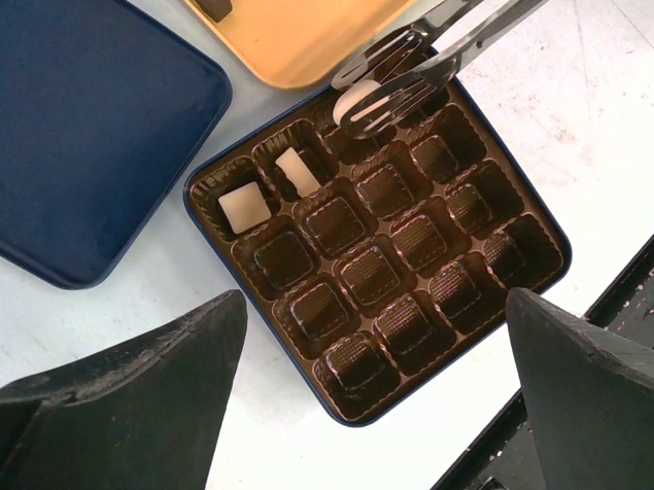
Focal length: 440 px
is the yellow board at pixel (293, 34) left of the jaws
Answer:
Yes
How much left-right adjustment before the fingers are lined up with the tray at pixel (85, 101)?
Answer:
Left 0.205 m
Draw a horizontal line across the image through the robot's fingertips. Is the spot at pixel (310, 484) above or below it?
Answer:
Below
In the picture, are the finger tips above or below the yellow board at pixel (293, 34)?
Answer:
Below
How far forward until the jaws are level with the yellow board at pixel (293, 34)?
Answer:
0.247 m
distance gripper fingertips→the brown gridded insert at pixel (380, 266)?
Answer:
0.169 m
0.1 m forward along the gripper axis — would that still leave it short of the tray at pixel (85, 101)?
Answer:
Yes
